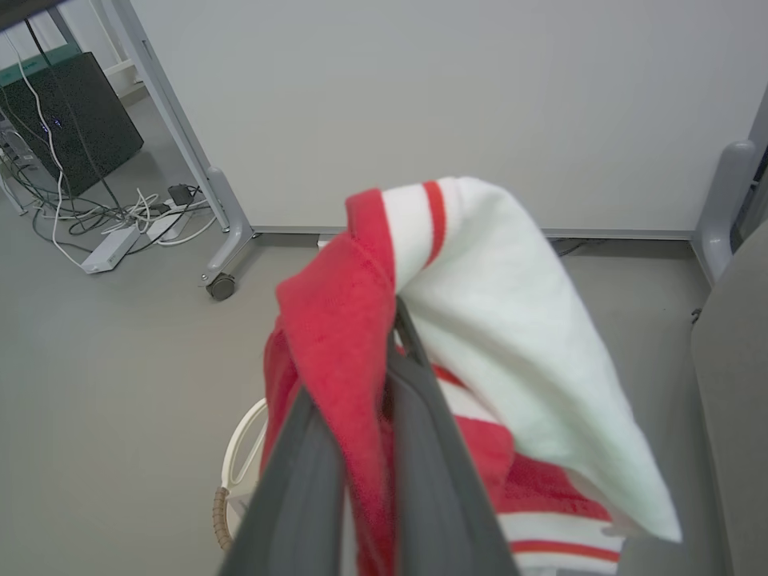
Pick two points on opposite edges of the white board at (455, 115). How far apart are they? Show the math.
Real span ~ 96.0 cm
Edge pixels: (187, 115), (754, 115)
Span in the image = 754 - 187 = 567 px
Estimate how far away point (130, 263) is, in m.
1.118
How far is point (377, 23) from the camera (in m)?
0.578
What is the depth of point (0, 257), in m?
1.351
